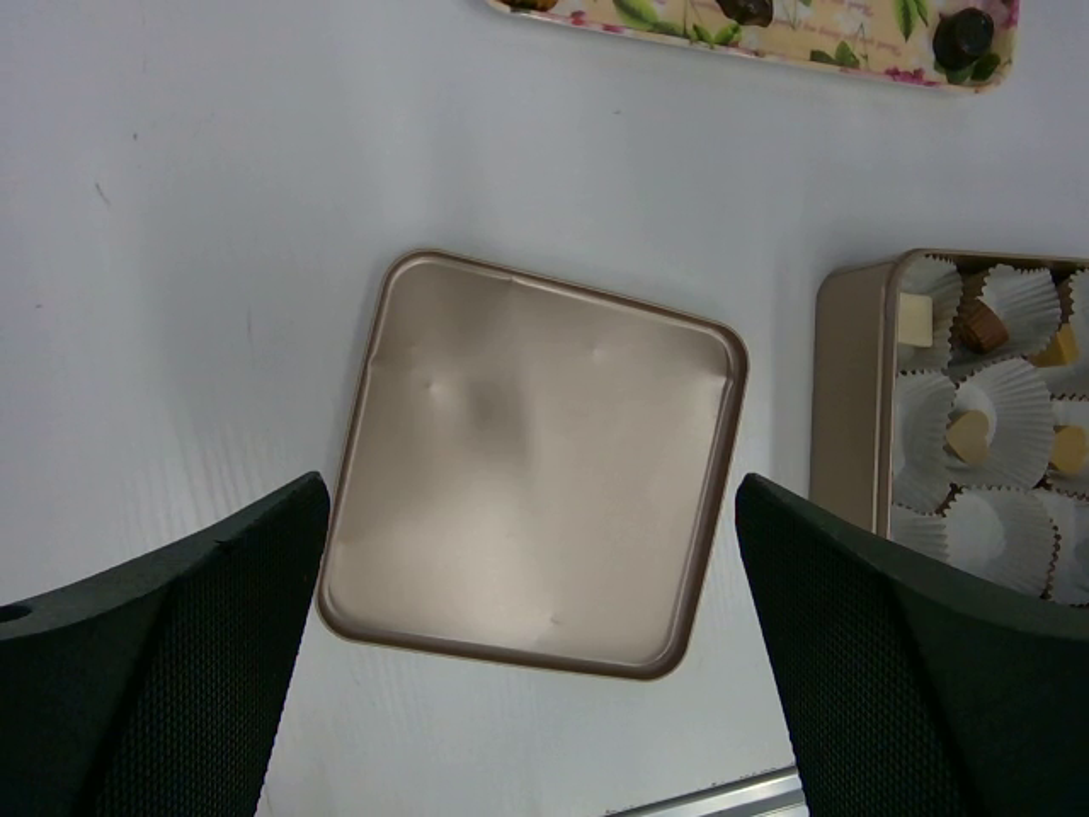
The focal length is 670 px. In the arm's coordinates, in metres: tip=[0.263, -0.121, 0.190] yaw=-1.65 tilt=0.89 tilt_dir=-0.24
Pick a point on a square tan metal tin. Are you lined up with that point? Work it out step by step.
Square tan metal tin: at (528, 502)
Spot straight below the gripper: (464, 447)
Error right in the picture ~ 0.031 m
Error up in the picture ~ -0.028 m
Picture right, in the arm's axes = (cos(yaw), sin(yaw)) = (cos(-1.65), sin(-1.65)) = (-0.079, -0.997)
Picture up, in the arm's axes = (-sin(yaw), cos(yaw)) = (0.997, -0.079)
Move = error right * picture right + error up * picture up = 0.031 * (-0.079, -0.997) + (-0.028) * (0.997, -0.079) = (-0.030, -0.029) m
New position = tip + move = (0.263, -0.121) + (-0.030, -0.029) = (0.233, -0.150) m
Distance to move = sqrt((-0.030)**2 + (-0.029)**2) = 0.042 m
Lined up (within 0.02 m)? 0.042 >= 0.02, so no
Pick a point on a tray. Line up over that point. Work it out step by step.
Tray: at (863, 38)
Spot straight below the gripper: (464, 447)
Error right in the picture ~ 0.210 m
Error up in the picture ~ 0.216 m
Picture right, in the arm's axes = (cos(yaw), sin(yaw)) = (cos(-1.65), sin(-1.65)) = (-0.079, -0.997)
Picture up, in the arm's axes = (-sin(yaw), cos(yaw)) = (0.997, -0.079)
Move = error right * picture right + error up * picture up = 0.210 * (-0.079, -0.997) + 0.216 * (0.997, -0.079) = (0.199, -0.226) m
New position = tip + move = (0.263, -0.121) + (0.199, -0.226) = (0.462, -0.347) m
Distance to move = sqrt(0.199**2 + (-0.226)**2) = 0.301 m
Lined up before the move (within 0.02 m)? 0.301 >= 0.02, so no
